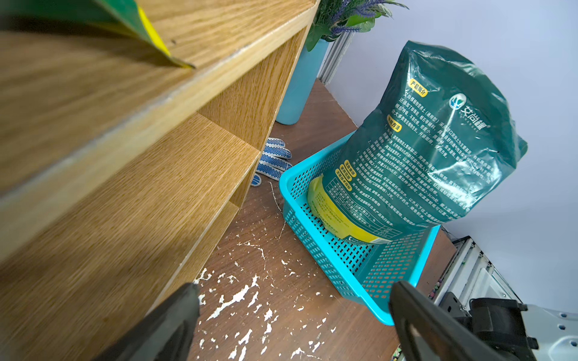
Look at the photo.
From where the picture was taken, the surface at (121, 186) is about 176 mm away.
The depth of the surface at (296, 148) is 536 mm.
Of the surface at (317, 115) and the surface at (60, 275), the more distant from the viewpoint is the surface at (317, 115).
Looking through the camera, the surface at (143, 303) is about 142 mm away.
Between the surface at (465, 259) and the surface at (247, 344), the lens is nearest to the surface at (247, 344).
Measured point to point, the surface at (465, 259) and the surface at (121, 186) are 766 mm apart.
